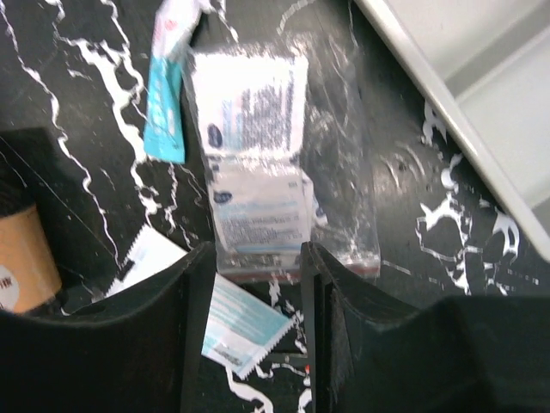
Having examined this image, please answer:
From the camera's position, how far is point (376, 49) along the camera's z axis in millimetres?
152

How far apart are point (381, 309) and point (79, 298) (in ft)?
0.66

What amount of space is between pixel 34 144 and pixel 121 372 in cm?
17.0

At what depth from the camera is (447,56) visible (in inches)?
5.86

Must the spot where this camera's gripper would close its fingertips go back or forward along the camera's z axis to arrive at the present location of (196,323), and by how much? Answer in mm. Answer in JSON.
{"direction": "back", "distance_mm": 37}

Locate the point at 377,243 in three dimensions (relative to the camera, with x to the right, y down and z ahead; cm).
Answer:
(5.5, 1.8, 18.2)

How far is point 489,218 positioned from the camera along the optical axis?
0.569ft

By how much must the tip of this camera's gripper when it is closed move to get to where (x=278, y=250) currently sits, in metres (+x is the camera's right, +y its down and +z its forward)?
(0.010, 0.006, 0.038)

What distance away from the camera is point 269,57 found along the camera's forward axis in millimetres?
156

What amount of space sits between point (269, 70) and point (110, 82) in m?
0.08

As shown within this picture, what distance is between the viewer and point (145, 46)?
158mm

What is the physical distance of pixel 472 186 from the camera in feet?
0.55

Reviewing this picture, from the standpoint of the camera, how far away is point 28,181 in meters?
0.18

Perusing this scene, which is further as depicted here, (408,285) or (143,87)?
(408,285)

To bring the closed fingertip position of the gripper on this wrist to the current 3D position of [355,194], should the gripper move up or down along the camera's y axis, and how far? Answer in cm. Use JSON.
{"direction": "up", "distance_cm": 2.4}

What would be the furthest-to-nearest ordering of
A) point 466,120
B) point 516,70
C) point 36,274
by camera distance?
point 36,274, point 516,70, point 466,120

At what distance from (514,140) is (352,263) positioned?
98 mm

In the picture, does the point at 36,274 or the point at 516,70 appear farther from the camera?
the point at 36,274

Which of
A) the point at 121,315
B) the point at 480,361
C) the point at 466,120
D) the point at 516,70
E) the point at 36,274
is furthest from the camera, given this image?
the point at 36,274

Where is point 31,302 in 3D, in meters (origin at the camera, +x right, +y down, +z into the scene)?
(-0.125, 0.047, 0.171)

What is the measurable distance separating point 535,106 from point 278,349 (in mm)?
187

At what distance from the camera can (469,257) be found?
0.18 m

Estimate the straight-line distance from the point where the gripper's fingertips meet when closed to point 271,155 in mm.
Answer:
48

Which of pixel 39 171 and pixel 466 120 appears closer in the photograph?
pixel 466 120

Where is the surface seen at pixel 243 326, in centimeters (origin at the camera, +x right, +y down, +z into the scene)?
(-1.9, 7.0, 20.3)

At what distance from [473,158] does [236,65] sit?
10.9cm

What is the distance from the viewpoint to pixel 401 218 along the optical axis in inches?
6.96
